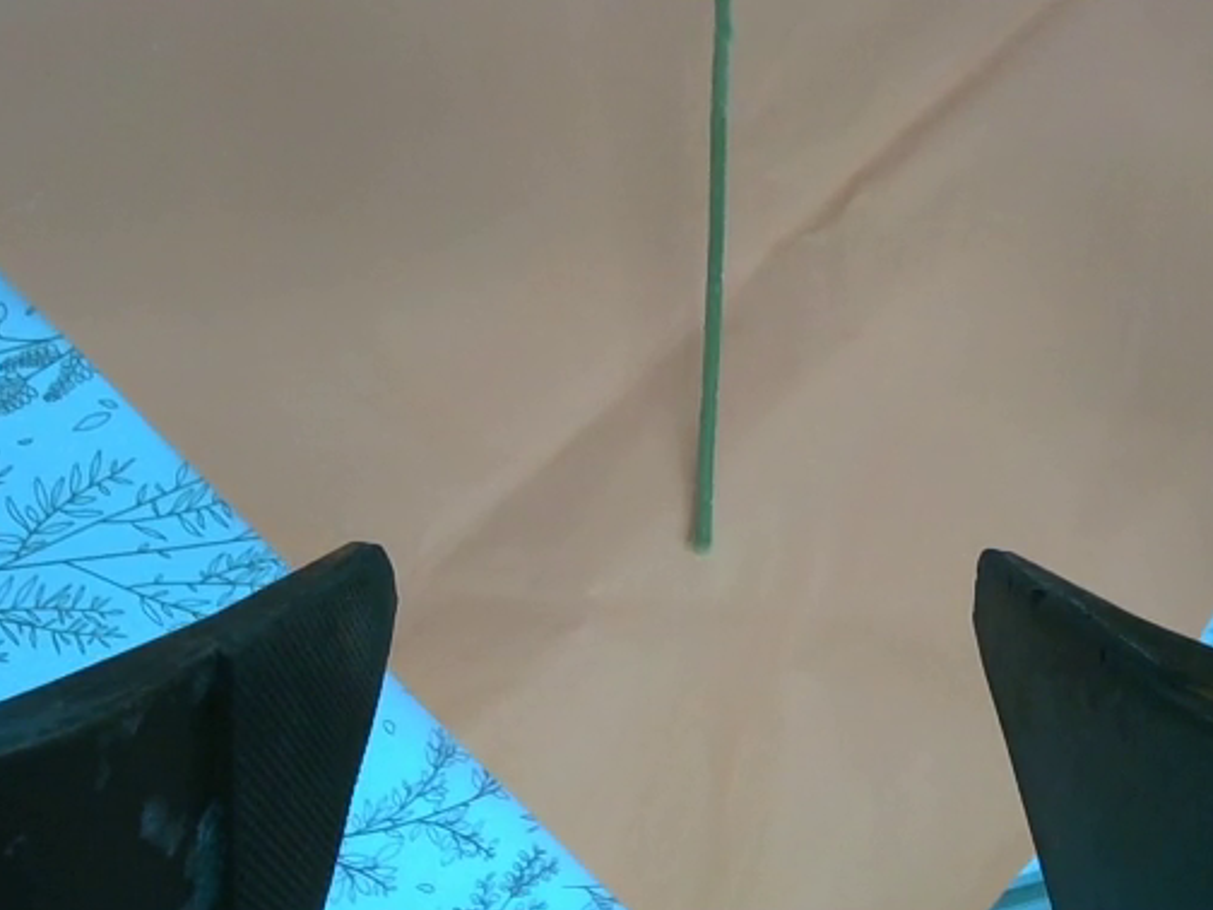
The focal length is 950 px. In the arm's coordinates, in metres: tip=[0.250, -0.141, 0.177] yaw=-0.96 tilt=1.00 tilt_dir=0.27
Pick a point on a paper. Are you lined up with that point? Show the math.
Paper: pixel (330, 145)
Spot straight below the gripper: (446, 527)
Offset right in the image ≈ -0.038 m
Offset up in the image ≈ 0.115 m
Image right, in the arm's axes = (cos(yaw), sin(yaw)) = (cos(-0.96), sin(-0.96)) = (0.574, -0.819)
Image up, in the arm's axes = (-sin(yaw), cos(yaw)) = (0.819, 0.574)
Move = offset right × image right + offset up × image up = -0.038 × (0.574, -0.819) + 0.115 × (0.819, 0.574) = (0.072, 0.097) m
Target = tip + move = (0.250, -0.141) + (0.072, 0.097) = (0.322, -0.044) m
Length of the move = √(0.072² + 0.097²) = 0.121 m
Lined up (within 0.02 m)? 0.121 ≥ 0.02, so no
